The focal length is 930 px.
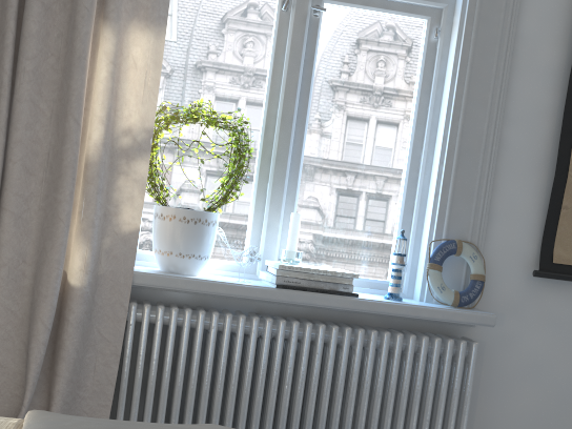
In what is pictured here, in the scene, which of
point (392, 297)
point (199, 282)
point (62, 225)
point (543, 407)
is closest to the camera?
point (62, 225)

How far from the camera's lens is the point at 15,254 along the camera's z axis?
2.69m

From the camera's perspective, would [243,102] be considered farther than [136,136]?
Yes

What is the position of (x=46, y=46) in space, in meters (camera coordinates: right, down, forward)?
(-0.70, -0.49, 2.73)

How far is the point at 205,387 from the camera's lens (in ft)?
9.57

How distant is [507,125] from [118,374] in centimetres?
155

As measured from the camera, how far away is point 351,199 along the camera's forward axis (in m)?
3.27

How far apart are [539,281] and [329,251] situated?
73 centimetres

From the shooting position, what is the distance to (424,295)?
319 centimetres

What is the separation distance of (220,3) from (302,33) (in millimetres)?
292

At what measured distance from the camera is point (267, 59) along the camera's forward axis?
10.5 ft

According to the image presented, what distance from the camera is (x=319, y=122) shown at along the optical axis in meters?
3.24

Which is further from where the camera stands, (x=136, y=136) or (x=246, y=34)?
(x=246, y=34)

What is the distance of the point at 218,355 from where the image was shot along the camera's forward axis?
300 centimetres

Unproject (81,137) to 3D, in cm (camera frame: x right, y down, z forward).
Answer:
(-61, -23, 280)

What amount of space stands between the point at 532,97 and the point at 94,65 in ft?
4.84

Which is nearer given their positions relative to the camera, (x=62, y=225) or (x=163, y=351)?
(x=62, y=225)

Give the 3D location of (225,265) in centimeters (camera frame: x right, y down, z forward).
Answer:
(-21, 17, 317)

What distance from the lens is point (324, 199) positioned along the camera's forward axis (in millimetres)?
3251

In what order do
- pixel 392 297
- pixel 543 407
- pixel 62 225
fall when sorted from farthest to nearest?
pixel 543 407 > pixel 392 297 > pixel 62 225

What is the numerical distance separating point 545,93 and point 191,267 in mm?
1342

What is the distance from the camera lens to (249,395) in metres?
3.09

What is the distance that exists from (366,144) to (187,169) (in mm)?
626
